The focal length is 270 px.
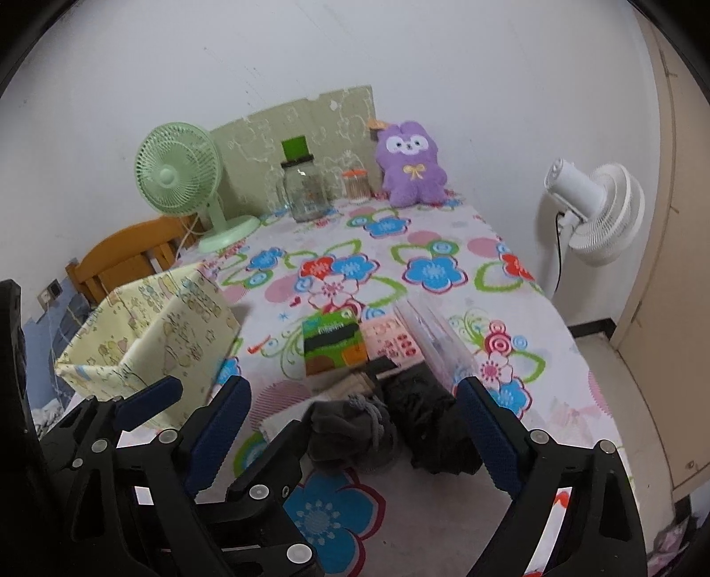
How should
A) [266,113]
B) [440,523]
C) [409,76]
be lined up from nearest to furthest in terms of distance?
[440,523] < [409,76] < [266,113]

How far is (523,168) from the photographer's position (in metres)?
0.572

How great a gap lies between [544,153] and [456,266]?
1.887 feet

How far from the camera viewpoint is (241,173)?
63.6 cm

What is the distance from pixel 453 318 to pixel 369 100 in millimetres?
560

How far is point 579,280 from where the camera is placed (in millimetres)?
777

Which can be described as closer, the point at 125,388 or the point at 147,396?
the point at 147,396

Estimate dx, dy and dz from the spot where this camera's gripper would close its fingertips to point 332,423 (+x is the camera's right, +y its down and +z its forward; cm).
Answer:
(-1.2, 3.0, 1.3)

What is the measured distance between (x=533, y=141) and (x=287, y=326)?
2.483ft

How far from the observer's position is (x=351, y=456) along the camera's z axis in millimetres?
148

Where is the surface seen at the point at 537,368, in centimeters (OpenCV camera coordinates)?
(16.0, 5.5, 19.2)

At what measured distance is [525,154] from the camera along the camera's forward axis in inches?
21.45

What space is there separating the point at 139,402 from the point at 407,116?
0.705m

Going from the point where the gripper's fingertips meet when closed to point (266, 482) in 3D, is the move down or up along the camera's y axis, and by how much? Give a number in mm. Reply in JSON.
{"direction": "down", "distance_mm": 21}

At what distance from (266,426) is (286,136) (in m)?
0.653

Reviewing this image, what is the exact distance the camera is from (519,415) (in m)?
0.165

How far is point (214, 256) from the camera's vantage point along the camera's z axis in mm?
545

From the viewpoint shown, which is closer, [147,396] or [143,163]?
[147,396]

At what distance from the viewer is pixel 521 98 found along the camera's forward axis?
0.448 metres

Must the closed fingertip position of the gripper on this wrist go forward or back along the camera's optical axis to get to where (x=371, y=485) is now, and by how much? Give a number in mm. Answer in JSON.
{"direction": "forward", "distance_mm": 24}

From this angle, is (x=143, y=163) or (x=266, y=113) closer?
(x=143, y=163)

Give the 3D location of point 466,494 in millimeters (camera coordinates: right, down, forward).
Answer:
(73, 122, 133)

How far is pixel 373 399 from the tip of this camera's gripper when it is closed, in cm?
6.6

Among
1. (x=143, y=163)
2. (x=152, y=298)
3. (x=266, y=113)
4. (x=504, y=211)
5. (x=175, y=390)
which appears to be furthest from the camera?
(x=504, y=211)

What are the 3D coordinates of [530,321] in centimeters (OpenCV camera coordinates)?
(18.0, 1.7, 23.3)

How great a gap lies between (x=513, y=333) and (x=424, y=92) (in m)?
0.590

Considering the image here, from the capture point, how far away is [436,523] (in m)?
0.122
